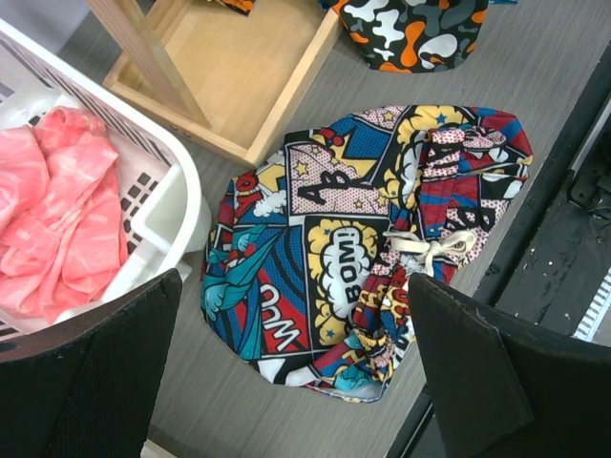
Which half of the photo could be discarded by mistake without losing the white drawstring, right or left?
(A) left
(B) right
A
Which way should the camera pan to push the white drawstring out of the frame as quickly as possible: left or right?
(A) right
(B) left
B
